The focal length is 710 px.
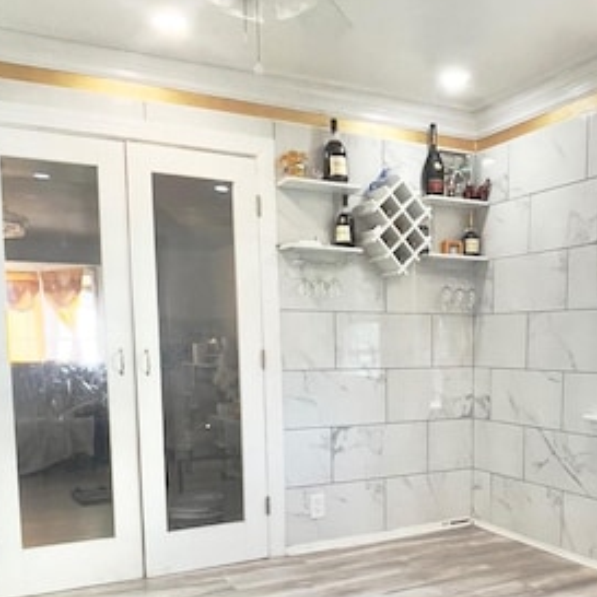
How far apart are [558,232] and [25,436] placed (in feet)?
9.12

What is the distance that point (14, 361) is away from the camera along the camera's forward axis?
136 inches

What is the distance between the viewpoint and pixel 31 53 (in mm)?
3567

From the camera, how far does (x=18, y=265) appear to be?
3.49 m

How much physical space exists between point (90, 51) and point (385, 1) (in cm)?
143

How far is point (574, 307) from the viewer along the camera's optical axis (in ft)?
11.5

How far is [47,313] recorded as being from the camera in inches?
138

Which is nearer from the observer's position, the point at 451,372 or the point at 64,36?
the point at 64,36

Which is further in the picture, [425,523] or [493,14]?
[425,523]

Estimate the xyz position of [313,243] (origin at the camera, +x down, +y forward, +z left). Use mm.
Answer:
(-254, 3786, -106)

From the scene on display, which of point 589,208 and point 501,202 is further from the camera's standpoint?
point 501,202

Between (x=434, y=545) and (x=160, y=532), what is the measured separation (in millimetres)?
1464

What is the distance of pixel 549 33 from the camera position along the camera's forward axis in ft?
10.5

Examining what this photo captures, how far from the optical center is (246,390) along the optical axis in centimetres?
375

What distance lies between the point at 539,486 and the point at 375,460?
0.95 m

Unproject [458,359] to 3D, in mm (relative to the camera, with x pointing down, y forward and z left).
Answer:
(380, 4212, -981)

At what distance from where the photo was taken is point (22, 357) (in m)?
3.47

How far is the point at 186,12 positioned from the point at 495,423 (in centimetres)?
258

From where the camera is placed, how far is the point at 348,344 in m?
3.97

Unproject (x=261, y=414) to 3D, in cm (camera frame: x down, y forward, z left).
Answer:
(63, 377, 18)

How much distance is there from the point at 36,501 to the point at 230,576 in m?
0.95
